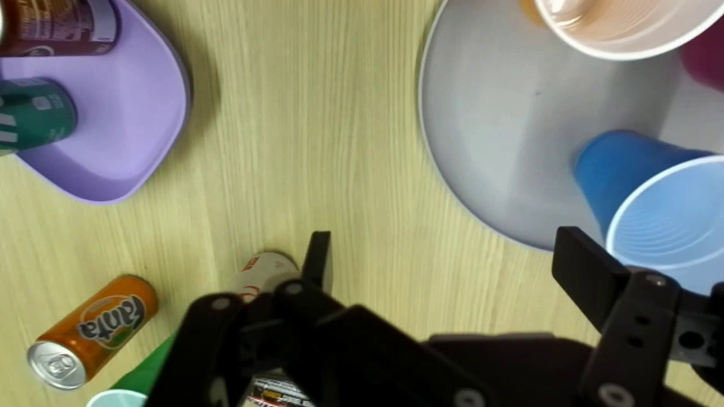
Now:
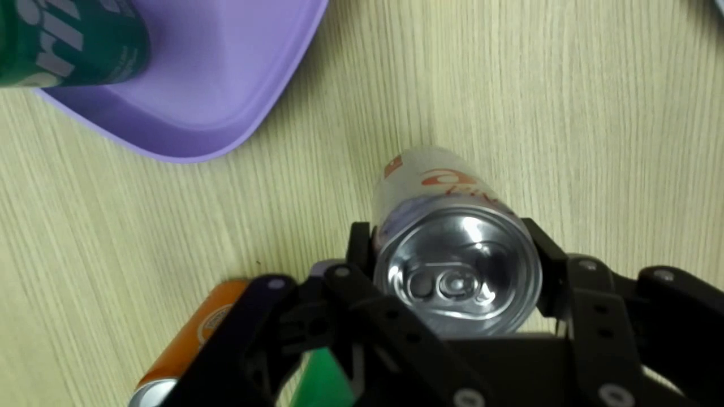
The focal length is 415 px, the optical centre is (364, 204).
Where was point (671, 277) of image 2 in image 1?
on the gripper
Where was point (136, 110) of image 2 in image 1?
[68, 158]
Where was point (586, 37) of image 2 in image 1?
[363, 168]
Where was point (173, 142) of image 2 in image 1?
[88, 185]
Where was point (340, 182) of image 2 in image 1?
[201, 227]
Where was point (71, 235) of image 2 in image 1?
[25, 226]
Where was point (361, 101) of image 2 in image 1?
[216, 179]
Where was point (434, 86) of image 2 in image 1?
[264, 179]
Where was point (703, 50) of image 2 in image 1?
[439, 191]
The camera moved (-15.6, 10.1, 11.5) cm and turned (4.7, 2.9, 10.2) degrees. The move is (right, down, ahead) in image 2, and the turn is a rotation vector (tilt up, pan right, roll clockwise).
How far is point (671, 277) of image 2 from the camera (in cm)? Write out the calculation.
In image 1: it moves with the camera, so can't triangulate
Estimated depth ≈ 11.3 cm
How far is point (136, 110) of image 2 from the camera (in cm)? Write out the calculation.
In image 1: (68, 158)
Lens distortion: small
Without the rotation = (68, 158) rotated by (-4.7, -2.9, -10.2) degrees = (35, 248)
Disparity in y = 248 - 110 = 138 px
Pixels from centre = 248 - 204 = 44 px
Depth = (focal length · move down - pixels from centre · move ahead) / disparity = (415 · 10.1 - 44 · 11.5) / 138 = (4191.5 - 506) / 138 = 3685.5 / 138 = 26.7 cm
